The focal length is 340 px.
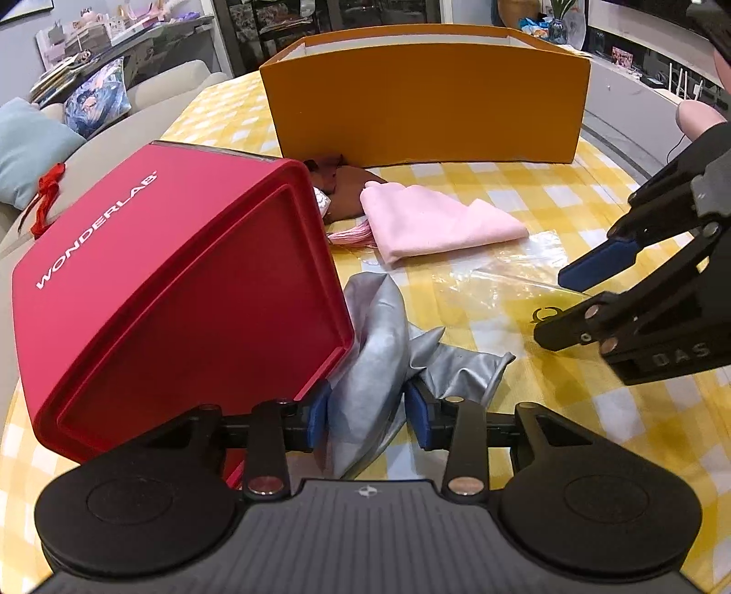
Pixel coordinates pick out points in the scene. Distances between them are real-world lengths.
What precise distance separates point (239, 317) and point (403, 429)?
94 millimetres

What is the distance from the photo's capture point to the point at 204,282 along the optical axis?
86 millimetres

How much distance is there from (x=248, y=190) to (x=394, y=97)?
0.215 m

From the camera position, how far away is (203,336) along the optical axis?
0.306ft

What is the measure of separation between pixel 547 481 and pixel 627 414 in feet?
0.439

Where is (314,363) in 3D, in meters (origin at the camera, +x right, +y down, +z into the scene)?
(-0.024, 0.027, 0.153)

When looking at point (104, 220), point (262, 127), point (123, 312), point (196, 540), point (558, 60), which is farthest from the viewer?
point (262, 127)

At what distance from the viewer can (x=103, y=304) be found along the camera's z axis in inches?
2.68

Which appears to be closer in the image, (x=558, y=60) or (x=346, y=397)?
(x=346, y=397)

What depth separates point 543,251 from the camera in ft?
0.695

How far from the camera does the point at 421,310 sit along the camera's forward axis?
19.6cm

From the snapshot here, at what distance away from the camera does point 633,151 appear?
100.6 centimetres

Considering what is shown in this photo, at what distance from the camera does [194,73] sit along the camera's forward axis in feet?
3.056

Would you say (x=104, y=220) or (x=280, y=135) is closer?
(x=104, y=220)

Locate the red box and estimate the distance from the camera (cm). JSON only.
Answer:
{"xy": [174, 293], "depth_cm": 7.8}

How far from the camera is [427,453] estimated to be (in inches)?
5.73

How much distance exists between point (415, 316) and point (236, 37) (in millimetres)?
2655

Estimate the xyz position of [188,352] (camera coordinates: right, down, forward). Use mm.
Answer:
(-53, 14, 90)
